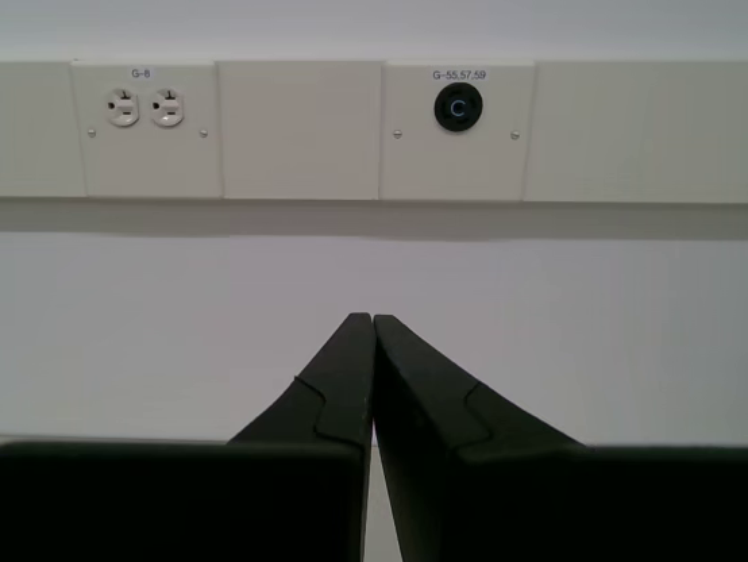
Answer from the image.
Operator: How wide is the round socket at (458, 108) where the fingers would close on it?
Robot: roughly 3.8 centimeters
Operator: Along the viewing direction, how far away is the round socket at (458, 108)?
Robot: roughly 42.2 centimeters
